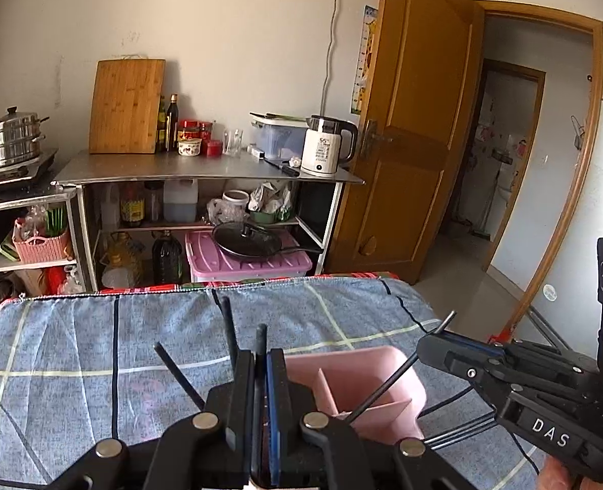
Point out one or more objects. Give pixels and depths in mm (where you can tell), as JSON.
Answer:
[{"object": "blue checked tablecloth", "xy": [60, 360], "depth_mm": 292}, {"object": "wooden door", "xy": [410, 122], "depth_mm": 1412}, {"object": "pink divided utensil holder", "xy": [369, 386]}, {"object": "black chopstick", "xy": [259, 340]}, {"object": "white kettle", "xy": [326, 144], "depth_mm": 1182}, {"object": "steamer pot", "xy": [14, 137], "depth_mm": 717}]

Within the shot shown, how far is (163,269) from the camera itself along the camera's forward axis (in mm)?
1451

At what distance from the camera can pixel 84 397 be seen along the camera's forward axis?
10.30 inches

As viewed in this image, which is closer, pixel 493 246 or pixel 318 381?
pixel 318 381

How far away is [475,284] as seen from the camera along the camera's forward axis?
239.6 cm

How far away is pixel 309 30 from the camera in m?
1.324

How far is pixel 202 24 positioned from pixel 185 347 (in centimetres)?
139.5

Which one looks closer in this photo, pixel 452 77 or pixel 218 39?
pixel 218 39

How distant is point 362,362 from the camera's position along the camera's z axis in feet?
0.839

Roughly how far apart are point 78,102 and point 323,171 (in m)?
1.128

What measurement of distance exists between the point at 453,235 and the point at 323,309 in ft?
10.894

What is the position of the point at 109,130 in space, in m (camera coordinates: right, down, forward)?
(-0.801, -0.526, 1.107)

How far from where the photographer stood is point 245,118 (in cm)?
142.1

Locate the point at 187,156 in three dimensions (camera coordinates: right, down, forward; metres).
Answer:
(-0.476, -0.388, 1.241)

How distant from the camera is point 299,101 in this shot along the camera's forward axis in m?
1.497

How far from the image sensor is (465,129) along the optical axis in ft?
5.250

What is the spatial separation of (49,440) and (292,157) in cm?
133.3

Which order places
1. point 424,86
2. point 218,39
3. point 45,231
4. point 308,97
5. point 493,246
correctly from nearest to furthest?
point 45,231, point 218,39, point 424,86, point 308,97, point 493,246
